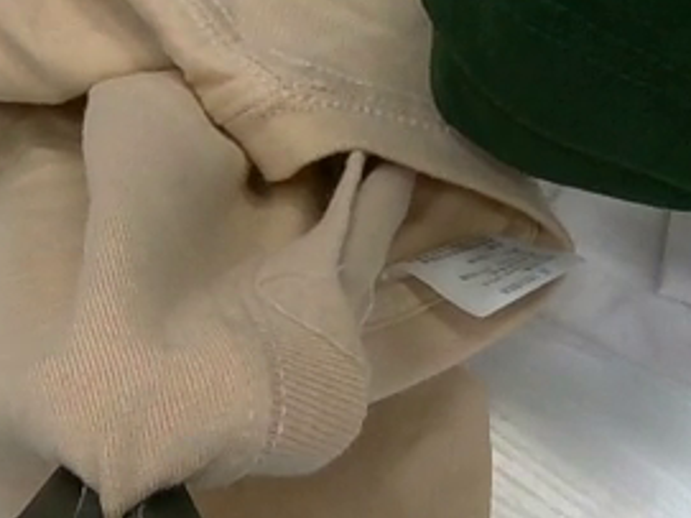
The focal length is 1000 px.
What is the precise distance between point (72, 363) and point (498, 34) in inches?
4.19

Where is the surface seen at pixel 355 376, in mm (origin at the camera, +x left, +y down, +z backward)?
(-1, 19, -160)

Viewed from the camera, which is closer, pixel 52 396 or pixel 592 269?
pixel 52 396

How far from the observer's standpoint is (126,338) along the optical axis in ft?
0.436

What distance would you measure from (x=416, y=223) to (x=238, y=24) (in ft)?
0.202

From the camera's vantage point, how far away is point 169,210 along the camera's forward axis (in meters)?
0.176

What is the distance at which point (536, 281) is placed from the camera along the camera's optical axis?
24.6 cm

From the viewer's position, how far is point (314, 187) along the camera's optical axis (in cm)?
22.2

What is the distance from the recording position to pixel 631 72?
17.5cm

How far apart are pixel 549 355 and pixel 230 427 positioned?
17.1cm

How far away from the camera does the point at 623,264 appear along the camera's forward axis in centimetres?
29.3

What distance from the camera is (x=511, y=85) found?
201 millimetres

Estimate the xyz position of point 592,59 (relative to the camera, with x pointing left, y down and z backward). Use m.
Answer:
(-0.040, -0.033, -0.179)

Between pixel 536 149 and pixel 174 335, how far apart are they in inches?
4.03

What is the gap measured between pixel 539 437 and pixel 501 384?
0.058ft

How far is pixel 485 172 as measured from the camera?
23.1 cm

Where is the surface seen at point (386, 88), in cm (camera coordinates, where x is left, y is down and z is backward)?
(-0.8, -3.7, -23.0)

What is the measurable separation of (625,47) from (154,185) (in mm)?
81

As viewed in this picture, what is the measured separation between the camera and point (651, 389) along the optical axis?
28.6cm
